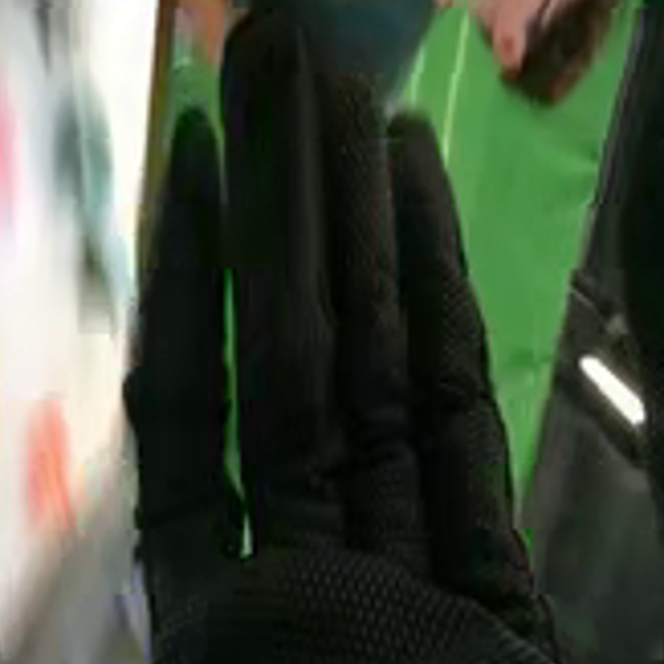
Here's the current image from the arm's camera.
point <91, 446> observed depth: 15.5 inches
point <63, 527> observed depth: 14.1 inches
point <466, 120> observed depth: 54.6 inches
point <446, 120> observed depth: 54.4 inches
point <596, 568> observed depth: 88.5 inches
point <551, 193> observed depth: 55.7 inches
